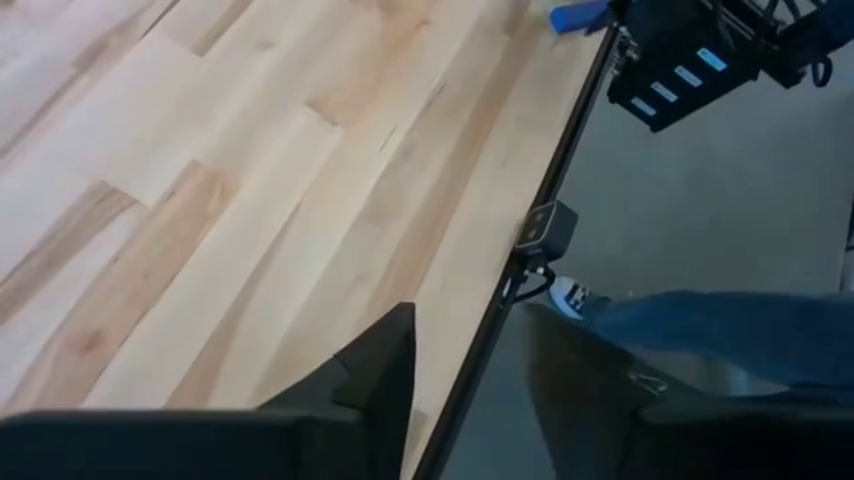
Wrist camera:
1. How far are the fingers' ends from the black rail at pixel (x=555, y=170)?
about 374 mm
